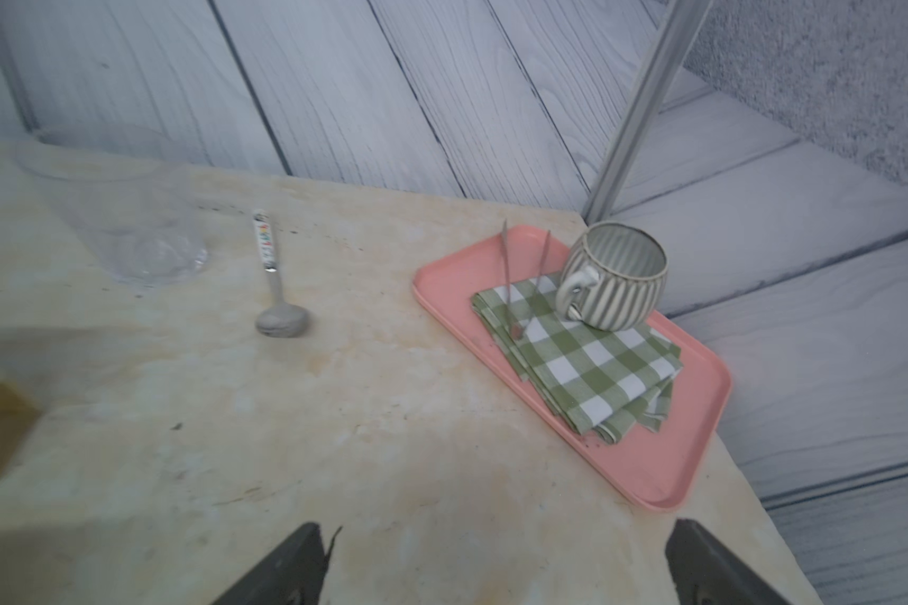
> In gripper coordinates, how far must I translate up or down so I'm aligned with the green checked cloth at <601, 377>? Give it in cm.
down: 9.5 centimetres
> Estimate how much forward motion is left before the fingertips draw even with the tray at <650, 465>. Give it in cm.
14.2 centimetres
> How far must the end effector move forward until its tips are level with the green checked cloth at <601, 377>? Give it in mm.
196 millimetres
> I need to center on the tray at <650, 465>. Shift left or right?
right
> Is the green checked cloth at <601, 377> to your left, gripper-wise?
no
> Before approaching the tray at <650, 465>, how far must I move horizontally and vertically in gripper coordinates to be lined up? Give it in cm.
right: 11.6 centimetres; down: 13.5 centimetres
